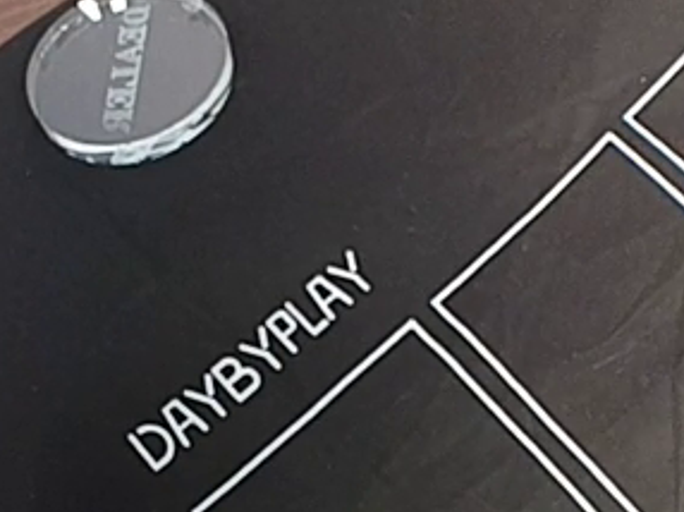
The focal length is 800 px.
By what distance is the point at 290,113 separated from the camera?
0.218 metres

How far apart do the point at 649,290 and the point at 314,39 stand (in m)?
0.115

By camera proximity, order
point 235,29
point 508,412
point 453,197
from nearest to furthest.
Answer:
1. point 508,412
2. point 453,197
3. point 235,29

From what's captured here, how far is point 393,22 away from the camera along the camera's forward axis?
22.8 cm

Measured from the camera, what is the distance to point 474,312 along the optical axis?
0.640 ft

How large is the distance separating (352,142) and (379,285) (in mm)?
41

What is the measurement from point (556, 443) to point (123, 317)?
0.363 feet

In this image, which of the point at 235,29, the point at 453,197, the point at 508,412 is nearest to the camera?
the point at 508,412

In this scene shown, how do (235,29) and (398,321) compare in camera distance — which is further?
(235,29)

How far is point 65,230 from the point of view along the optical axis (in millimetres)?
207

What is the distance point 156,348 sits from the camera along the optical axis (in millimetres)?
193

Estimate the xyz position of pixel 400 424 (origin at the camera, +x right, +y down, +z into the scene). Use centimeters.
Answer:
(1.4, 3.9, 18.5)

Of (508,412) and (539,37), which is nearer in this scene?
(508,412)

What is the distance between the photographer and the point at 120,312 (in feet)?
0.647

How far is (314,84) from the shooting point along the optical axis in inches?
8.72

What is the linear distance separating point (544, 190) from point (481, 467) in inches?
2.91

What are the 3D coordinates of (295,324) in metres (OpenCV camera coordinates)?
(-0.011, 0.017, 0.195)

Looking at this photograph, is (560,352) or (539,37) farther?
(539,37)

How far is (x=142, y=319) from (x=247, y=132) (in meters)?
0.059

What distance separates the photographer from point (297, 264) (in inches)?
7.92

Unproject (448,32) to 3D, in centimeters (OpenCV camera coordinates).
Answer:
(3.1, -6.4, 22.5)

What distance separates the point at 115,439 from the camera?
0.606ft
